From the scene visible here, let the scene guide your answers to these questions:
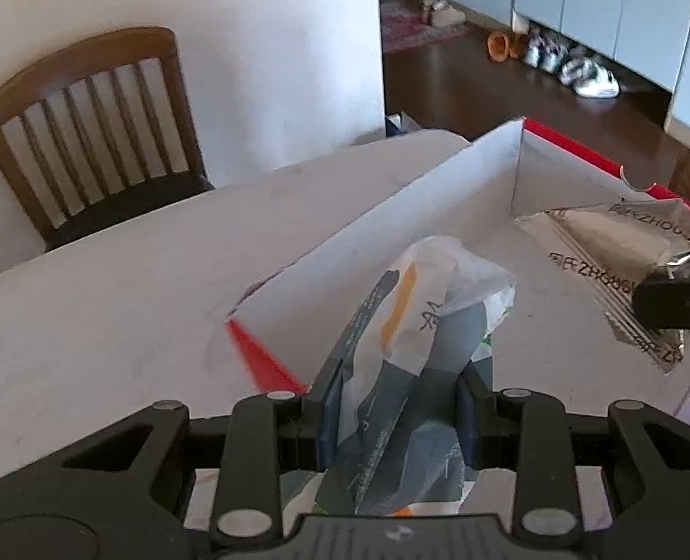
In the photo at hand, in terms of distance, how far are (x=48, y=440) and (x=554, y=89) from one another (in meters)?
2.296

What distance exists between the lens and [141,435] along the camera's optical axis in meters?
0.092

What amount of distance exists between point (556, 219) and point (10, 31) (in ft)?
3.635

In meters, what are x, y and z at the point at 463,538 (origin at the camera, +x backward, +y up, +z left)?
(-0.058, -0.032, -0.014)

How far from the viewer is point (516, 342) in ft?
1.206

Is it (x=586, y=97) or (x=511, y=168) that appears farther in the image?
(x=586, y=97)

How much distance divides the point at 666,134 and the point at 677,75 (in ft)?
0.897

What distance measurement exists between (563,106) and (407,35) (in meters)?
0.981

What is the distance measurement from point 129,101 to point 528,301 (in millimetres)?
946

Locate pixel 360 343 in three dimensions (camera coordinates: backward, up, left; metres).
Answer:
(-0.127, -0.016, -0.004)

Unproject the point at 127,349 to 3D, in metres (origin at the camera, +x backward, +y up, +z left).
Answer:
(-0.408, -0.060, 0.184)

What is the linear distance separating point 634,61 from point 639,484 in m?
2.246

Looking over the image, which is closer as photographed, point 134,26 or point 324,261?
point 324,261

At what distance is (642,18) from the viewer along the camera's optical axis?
1.603 meters

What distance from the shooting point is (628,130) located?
1.813 meters

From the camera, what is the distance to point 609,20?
69.63 inches

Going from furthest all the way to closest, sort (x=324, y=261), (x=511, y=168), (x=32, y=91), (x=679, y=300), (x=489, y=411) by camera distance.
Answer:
1. (x=32, y=91)
2. (x=511, y=168)
3. (x=324, y=261)
4. (x=679, y=300)
5. (x=489, y=411)

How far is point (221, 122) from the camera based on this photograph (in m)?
1.211

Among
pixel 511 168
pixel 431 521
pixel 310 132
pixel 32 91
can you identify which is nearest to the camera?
pixel 431 521

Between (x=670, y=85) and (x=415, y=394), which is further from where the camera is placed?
(x=670, y=85)

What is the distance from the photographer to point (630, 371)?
33.0cm

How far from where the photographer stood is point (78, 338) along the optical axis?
1.371 ft

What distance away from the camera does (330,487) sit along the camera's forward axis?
0.119 metres
